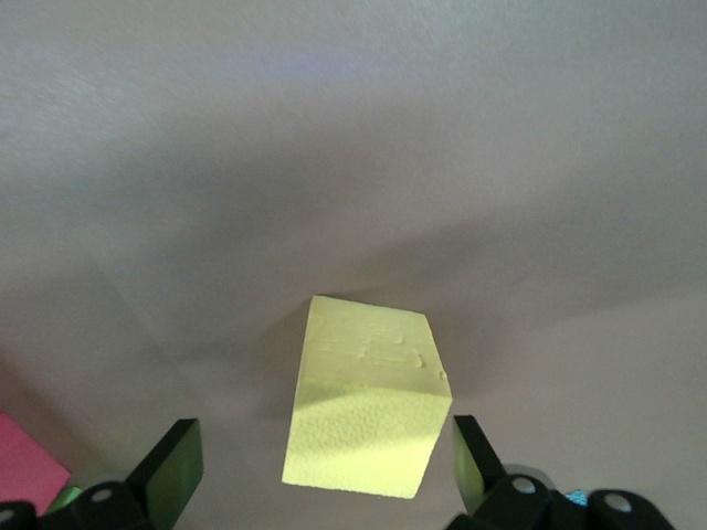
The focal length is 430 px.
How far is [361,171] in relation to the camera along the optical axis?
0.186 m

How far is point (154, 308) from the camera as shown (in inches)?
8.50

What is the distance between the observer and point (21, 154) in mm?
182

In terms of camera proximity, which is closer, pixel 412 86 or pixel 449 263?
pixel 412 86

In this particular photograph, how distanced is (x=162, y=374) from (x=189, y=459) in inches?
4.32

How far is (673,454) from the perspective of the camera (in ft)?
0.856

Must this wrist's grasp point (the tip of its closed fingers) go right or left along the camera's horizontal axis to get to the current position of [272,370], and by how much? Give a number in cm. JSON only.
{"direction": "left", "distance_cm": 3.5}

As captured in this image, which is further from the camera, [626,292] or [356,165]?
[626,292]

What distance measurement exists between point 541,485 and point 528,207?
0.408ft

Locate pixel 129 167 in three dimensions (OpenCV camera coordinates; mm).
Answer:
(-99, -43, 185)

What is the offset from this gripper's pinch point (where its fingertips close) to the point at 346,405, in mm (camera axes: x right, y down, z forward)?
(7, -7, -2)

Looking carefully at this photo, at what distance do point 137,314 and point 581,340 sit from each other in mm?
232

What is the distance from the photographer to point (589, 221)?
19.6cm

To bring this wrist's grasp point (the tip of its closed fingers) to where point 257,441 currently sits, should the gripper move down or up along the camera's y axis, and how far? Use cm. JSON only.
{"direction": "down", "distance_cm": 4.5}

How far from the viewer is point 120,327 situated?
0.724 feet

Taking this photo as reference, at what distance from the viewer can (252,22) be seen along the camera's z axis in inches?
6.35

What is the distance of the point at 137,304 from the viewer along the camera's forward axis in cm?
21.5

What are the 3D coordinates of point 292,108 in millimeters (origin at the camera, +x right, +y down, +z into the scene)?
(-26, -65, 175)

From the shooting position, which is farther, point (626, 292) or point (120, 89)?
point (626, 292)

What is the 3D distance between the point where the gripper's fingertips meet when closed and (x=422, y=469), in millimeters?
47

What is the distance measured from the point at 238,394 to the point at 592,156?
8.45 inches

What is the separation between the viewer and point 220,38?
0.164 m

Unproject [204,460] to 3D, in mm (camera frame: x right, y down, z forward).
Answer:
(-94, 121, 263)

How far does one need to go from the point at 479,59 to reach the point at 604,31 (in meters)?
0.048

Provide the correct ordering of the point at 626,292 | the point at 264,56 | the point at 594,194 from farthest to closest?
the point at 626,292
the point at 594,194
the point at 264,56

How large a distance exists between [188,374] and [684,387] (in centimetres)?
27.7

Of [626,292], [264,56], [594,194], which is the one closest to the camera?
[264,56]
